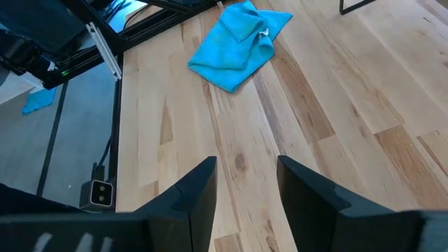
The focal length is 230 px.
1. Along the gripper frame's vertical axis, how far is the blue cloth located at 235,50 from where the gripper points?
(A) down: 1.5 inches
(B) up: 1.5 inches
(B) up: 1.5 inches
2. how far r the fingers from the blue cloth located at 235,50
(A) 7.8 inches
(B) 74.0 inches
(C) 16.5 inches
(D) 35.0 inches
(C) 16.5 inches
